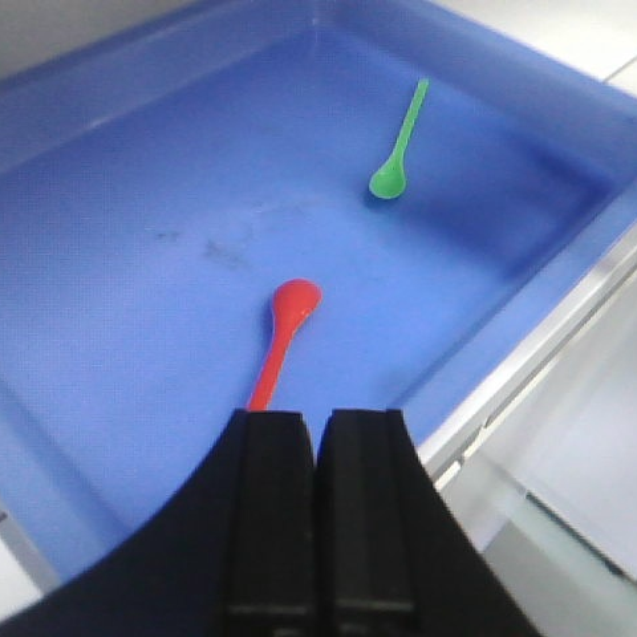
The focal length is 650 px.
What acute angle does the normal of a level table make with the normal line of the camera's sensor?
Around 38 deg.
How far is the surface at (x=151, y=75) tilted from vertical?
Around 20 deg.
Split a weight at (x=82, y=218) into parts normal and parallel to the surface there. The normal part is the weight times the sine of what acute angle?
Around 89 deg.
